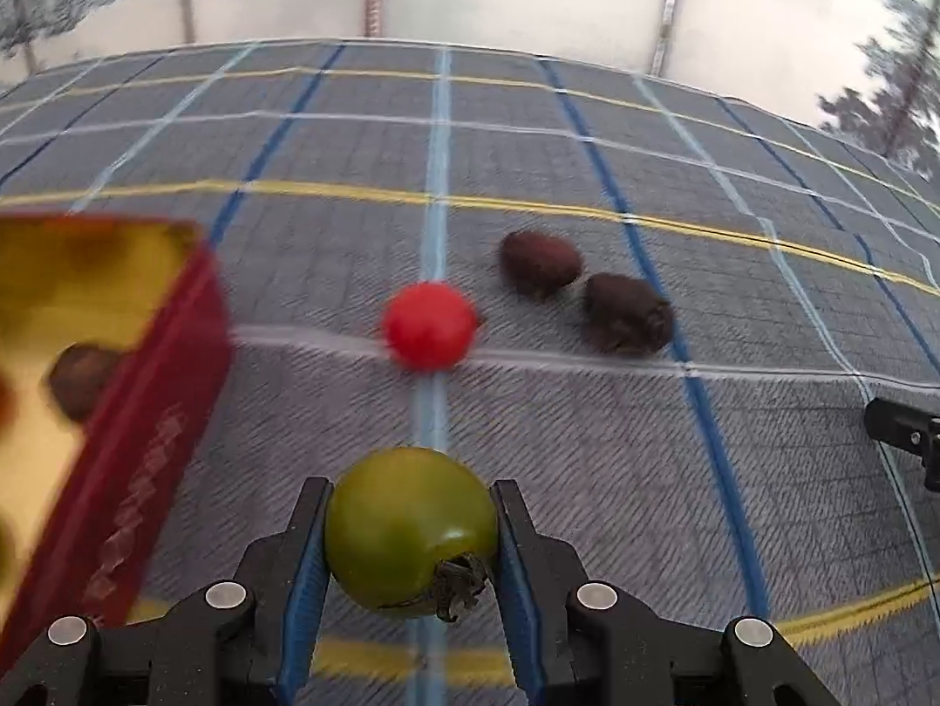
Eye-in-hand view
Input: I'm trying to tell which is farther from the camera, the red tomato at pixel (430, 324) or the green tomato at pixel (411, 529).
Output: The red tomato is the farther one.
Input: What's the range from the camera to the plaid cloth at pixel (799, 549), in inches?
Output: Estimated at 5.5 inches.
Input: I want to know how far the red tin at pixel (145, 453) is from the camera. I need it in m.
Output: 0.129 metres.
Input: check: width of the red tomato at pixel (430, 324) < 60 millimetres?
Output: yes
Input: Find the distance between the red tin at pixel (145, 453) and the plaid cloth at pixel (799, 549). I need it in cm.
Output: It's about 20.9 centimetres.
